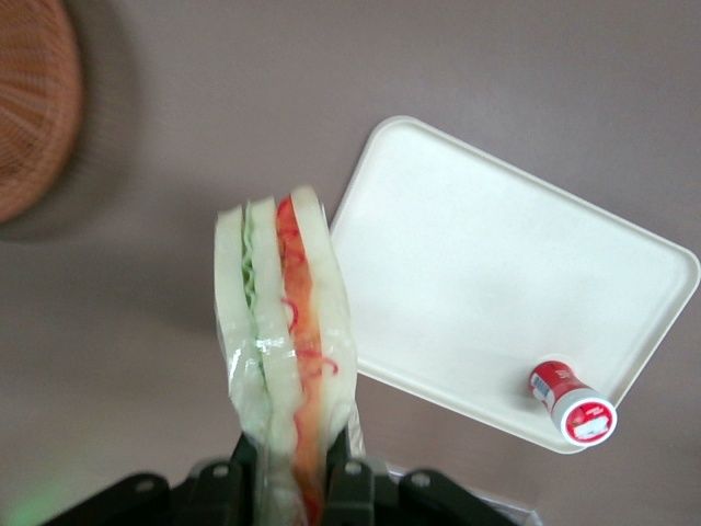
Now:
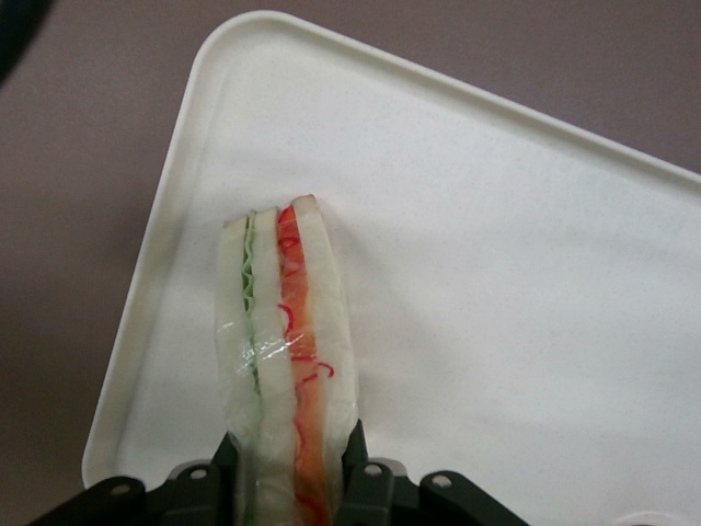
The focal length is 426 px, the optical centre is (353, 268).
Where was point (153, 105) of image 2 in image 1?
[345, 154]
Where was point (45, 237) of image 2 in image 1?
hidden
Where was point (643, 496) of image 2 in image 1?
[555, 349]
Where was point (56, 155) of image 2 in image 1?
[295, 174]
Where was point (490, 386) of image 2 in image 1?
[490, 294]
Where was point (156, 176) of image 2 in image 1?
[342, 187]
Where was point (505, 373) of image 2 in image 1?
[497, 288]
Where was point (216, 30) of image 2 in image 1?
[381, 123]
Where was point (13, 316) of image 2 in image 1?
hidden
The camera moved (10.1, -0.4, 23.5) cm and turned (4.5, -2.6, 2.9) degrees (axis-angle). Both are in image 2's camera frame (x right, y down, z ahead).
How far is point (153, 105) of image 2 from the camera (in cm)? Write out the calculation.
Same point in image 1: (345, 154)
Lens distortion: small
With the camera's turn undone = (345, 154) rotated by (-4.5, 2.6, -2.9) degrees = (359, 189)
Disparity in x = 359 − 153 = 206 px
Pixels from centre = 359 − 353 = 6 px
Depth = (focal length × move right − pixels from centre × move ahead) / disparity = (426 × 10.1 − 6 × 23.5) / 206 = (4302.6 − 141) / 206 = 4161.6 / 206 = 20.2 cm
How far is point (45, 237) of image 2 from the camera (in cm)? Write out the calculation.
Same point in image 1: hidden, so can't triangulate
Estimated depth ≈ 21.2 cm
